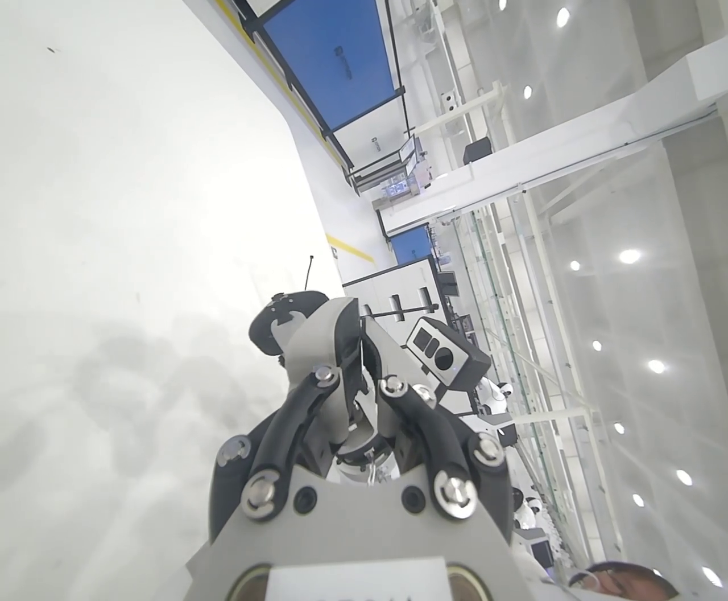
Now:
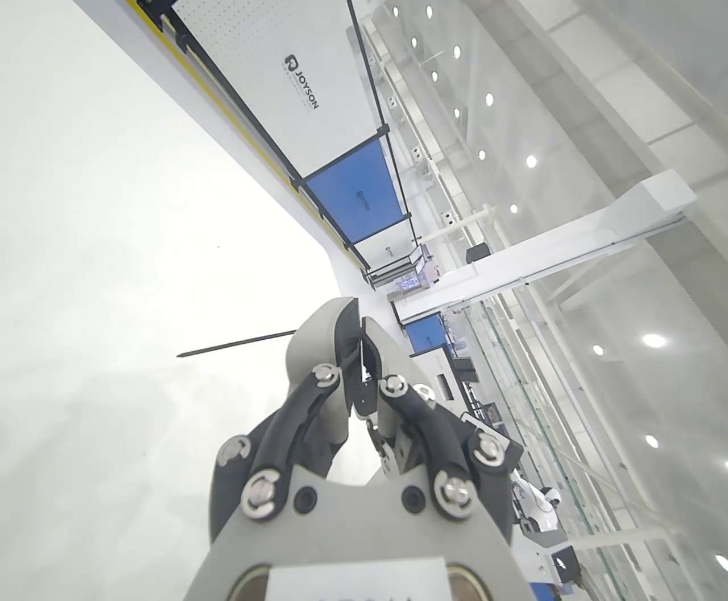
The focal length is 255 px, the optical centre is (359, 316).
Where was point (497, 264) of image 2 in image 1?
[496, 167]
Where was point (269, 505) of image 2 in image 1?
on the gripper
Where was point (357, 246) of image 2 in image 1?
[337, 134]
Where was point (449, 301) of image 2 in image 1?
[439, 210]
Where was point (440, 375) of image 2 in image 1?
[423, 289]
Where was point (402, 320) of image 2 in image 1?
[388, 231]
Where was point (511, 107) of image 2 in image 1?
out of view
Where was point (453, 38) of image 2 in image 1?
out of view
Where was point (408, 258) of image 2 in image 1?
[398, 154]
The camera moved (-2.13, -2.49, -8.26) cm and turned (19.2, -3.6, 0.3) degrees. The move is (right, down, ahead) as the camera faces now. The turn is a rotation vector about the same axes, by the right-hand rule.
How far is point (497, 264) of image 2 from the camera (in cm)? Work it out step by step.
Match in image 1: (496, 167)
Lens distortion: small
Corrected for the turn = (496, 167) rotated by (-19.2, 3.6, -0.3) degrees = (498, 262)
Parallax in y = 262 - 264 = -2 px, too small to triangulate
Depth ≈ 380.6 cm
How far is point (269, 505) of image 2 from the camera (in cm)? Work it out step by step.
Match in image 1: it moves with the camera, so can't triangulate
Depth ≈ 5.5 cm
